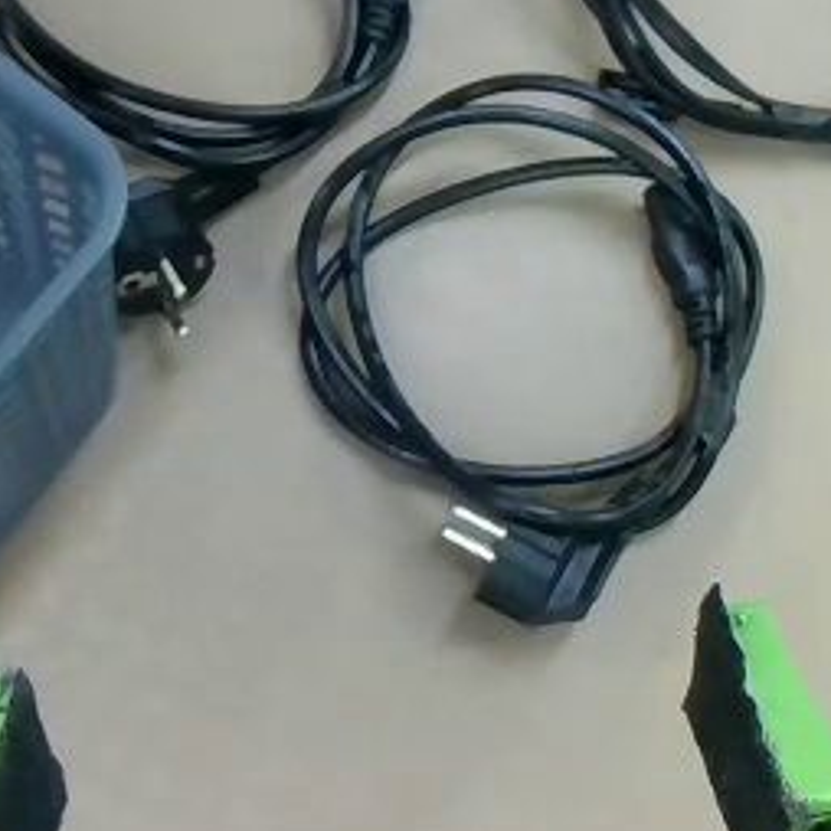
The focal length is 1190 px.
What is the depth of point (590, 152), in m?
0.428
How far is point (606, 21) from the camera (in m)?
0.423
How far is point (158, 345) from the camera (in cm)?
38.4
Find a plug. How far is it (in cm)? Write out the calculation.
Position in the image: (544, 580)
Opposite edges: (516, 620), (534, 530)
Size in pixels = sqrt((534 - 516)**2 + (620 - 530)**2) = 92 px
Real size ~ 2.8 cm
Distance = focal length * real size / size in pixels = 1190 * 2.8 / 92 = 36.2 cm
